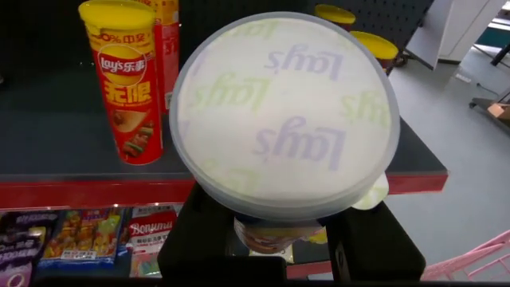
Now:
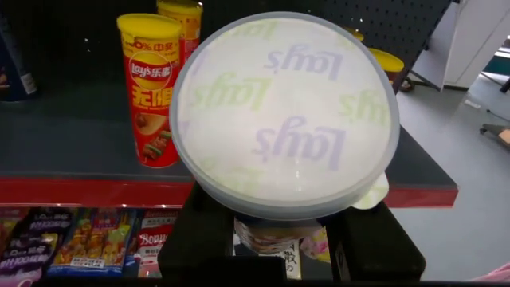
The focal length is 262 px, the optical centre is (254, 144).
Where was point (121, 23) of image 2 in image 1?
[84, 13]
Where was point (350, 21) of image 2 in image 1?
[341, 1]
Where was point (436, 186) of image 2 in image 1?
[426, 171]
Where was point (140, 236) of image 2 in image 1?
[131, 226]
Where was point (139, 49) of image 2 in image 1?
[106, 42]
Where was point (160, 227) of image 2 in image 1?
[151, 216]
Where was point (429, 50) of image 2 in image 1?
[424, 27]
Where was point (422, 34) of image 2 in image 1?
[417, 11]
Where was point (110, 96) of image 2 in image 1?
[87, 85]
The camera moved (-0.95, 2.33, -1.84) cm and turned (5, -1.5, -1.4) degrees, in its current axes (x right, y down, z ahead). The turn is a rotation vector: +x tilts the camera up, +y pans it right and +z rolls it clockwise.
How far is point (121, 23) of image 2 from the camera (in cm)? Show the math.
Same point in image 1: (84, 13)
Lens distortion: small
With the camera's turn undone = (84, 13) rotated by (-5, 1.5, 1.4) degrees = (103, 39)
Shift in x = 103 - 121 = -18 px
Pixels from centre = 103 - 254 = -151 px
Depth = (focal length × move right - pixels from centre × move ahead) / shift = (262 × (-0.95) - (-151) × (-1.84)) / (-18) = (-248.9 - 277.84) / (-18) = -526.74 / (-18) = 29.3 cm
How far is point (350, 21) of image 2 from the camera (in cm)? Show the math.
Same point in image 1: (341, 1)
Lens distortion: small
With the camera's turn undone = (341, 1) rotated by (-5, 1.5, 1.4) degrees = (348, 30)
Shift in y = 30 - 21 = 9 px, too small to triangulate
Estimated depth ≈ 59.7 cm
